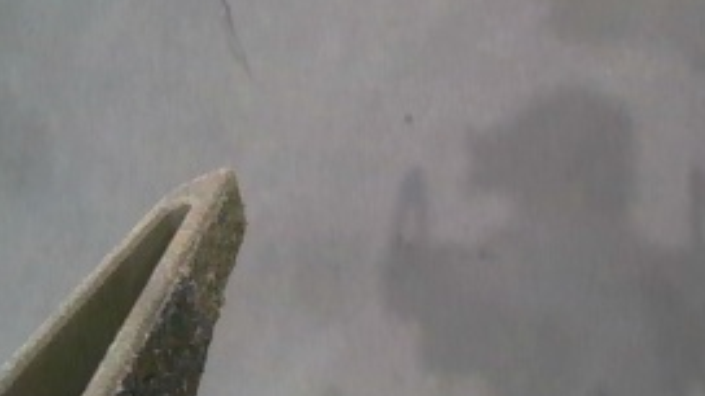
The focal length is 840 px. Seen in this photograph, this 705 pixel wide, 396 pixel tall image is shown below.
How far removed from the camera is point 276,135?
1.069 ft

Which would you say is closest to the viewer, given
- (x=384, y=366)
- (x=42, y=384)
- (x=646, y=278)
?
(x=42, y=384)

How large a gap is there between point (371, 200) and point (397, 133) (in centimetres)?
2.7

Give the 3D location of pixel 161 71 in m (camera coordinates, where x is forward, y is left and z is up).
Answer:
(0.333, 0.069, 0.047)

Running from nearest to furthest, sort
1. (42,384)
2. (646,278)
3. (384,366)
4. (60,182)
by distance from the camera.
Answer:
(42,384) < (646,278) < (384,366) < (60,182)

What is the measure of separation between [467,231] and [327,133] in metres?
0.064

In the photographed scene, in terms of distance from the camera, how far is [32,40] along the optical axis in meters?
0.344

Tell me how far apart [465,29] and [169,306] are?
22.5cm

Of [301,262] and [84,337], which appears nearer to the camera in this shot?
[84,337]

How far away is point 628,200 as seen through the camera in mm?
297

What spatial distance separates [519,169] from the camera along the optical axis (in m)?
0.306

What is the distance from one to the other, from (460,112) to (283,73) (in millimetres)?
67

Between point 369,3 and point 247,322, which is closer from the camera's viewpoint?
point 369,3

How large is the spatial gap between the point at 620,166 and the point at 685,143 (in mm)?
25

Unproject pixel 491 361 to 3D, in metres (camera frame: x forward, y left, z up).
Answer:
(0.316, -0.054, -0.063)

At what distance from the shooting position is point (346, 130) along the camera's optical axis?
319 millimetres

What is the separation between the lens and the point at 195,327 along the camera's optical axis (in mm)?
113

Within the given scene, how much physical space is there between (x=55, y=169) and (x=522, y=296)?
18.7 cm

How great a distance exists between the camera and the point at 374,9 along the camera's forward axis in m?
0.312

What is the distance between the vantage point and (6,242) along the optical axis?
0.356 meters

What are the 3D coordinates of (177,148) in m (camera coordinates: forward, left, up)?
(0.335, 0.064, 0.018)

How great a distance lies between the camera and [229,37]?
12.82 inches

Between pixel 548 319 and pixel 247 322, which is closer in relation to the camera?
pixel 548 319
